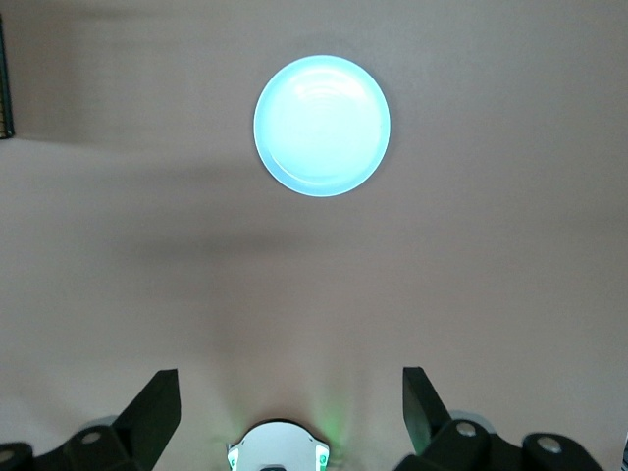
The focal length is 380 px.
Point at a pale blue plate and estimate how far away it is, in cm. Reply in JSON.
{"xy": [321, 122], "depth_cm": 52.1}
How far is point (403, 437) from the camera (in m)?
0.707
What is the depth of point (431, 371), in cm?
65.9
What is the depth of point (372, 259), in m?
0.589
